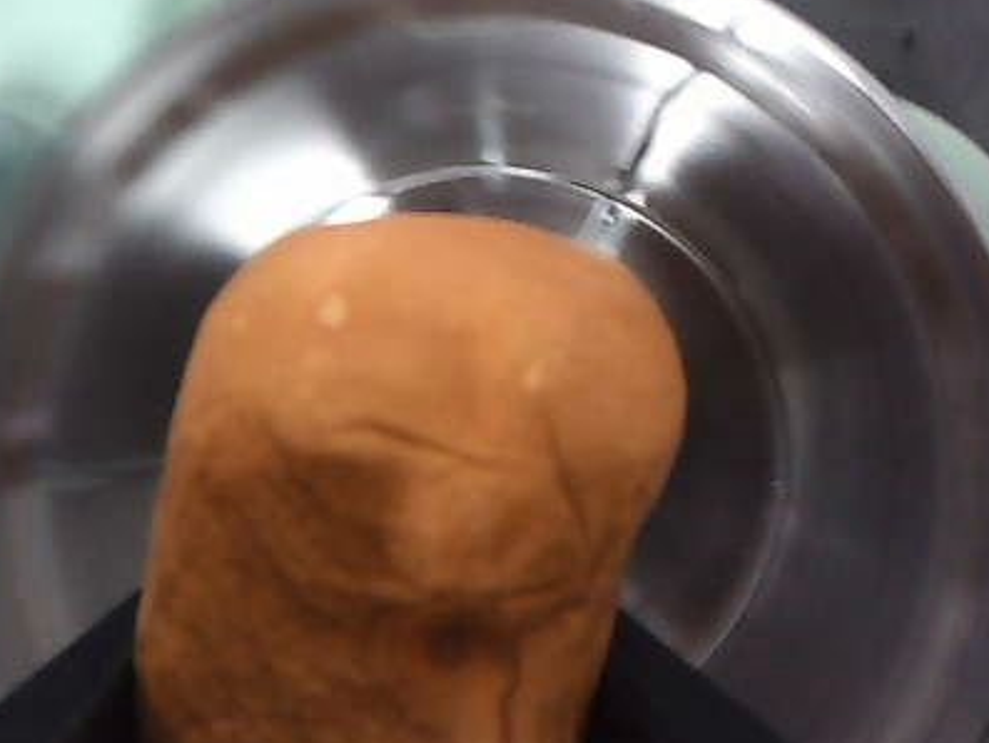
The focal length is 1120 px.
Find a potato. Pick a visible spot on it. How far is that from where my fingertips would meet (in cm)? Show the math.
Where the fingertips would meet: at (360, 625), depth ≈ 12.3 cm
Potato: at (434, 402), depth ≈ 8.9 cm
Forward = object depth − fingertip depth = 8.9 − 12.3 = -3.4 cm
Right of the fingertips ≈ 0.6 cm
Down from the fingertips ≈ -2.6 cm
Straight-line distance = √(forward² + right² + down²) = √((-3.4)² + 0.6² + (-2.6)²) = 4.3 cm
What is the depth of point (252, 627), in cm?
9.3
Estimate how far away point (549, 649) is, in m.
0.093
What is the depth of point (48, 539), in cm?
17.0
